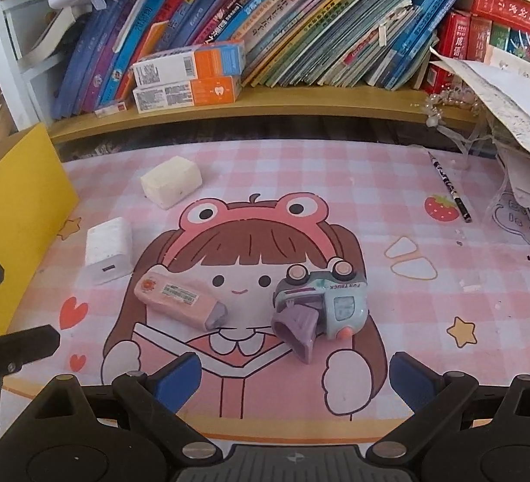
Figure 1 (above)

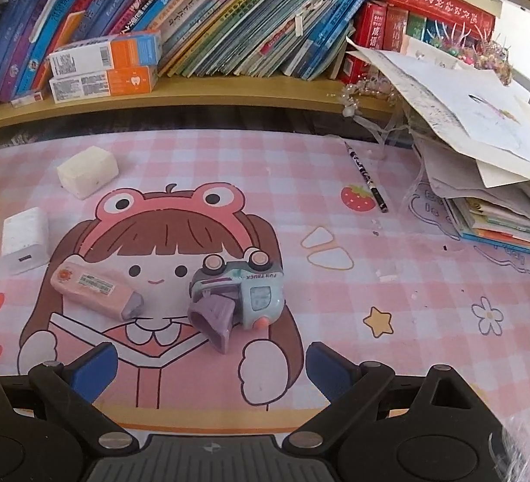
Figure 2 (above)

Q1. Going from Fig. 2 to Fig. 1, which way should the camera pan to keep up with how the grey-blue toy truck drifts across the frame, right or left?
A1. right

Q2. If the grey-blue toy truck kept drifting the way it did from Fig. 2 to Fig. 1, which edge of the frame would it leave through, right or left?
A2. right

